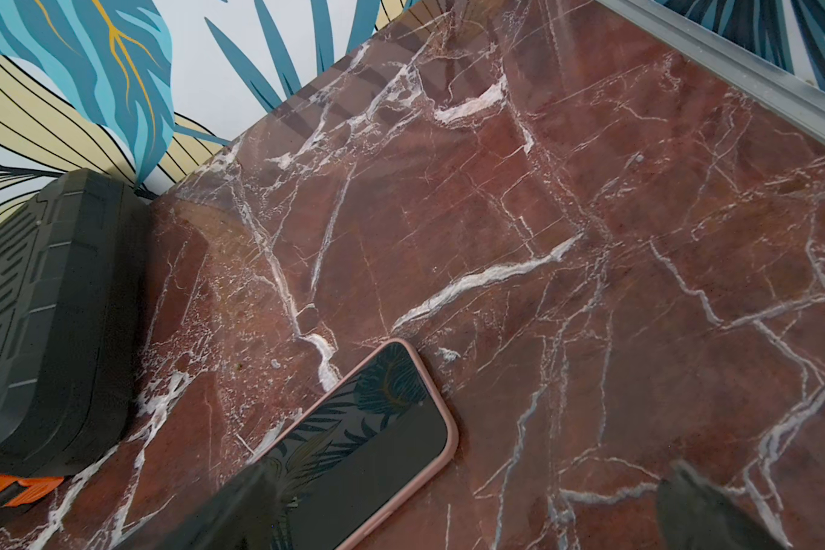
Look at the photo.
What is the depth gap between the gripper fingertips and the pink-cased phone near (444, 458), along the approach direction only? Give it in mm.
~77 mm
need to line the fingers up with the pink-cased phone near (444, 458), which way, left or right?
left
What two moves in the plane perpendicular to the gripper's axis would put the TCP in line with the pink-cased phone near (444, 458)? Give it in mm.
left: 11 mm; down: 90 mm
